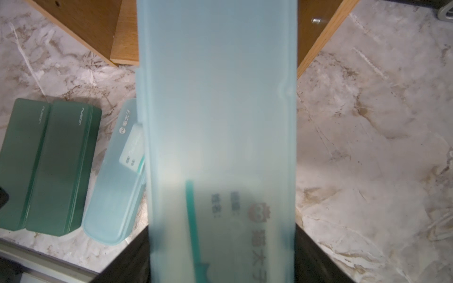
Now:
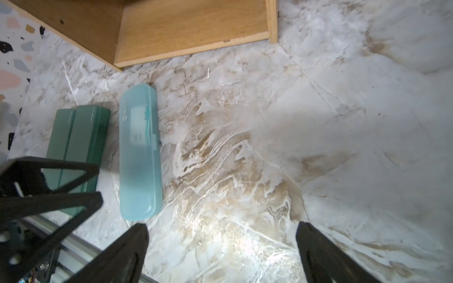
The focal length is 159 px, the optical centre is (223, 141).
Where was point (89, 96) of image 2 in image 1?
[64, 87]
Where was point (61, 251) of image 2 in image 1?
[25, 275]
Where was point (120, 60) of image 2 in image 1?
[119, 56]
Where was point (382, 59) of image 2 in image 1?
[364, 120]
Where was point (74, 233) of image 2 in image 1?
[47, 252]
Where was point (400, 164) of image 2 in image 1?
[367, 199]
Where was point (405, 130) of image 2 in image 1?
[372, 175]
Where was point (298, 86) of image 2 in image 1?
[306, 128]
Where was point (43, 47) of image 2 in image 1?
out of view
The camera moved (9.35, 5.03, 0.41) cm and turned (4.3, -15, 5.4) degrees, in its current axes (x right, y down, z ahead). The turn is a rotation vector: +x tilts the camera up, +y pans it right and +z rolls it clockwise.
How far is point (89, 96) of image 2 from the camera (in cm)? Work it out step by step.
Match in image 1: (64, 87)
Lens distortion: small
Without the rotation = (64, 87) rotated by (-4.3, 15, -5.4) degrees = (130, 119)
Disparity in x = 130 - 89 = 41 px
Pixels from centre = 130 - 223 = -93 px
Depth = (focal length · move right - pixels from centre · move ahead) / disparity = (159 · 9.35 - (-93) · 0.41) / 41 = (1486.65 - (-38.13)) / 41 = 1524.78 / 41 = 37.2 cm
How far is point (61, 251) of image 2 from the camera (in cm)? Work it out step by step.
Match in image 1: (25, 275)
Lens distortion: small, but non-square pixels can throw off triangulation
Depth ≈ 31.8 cm
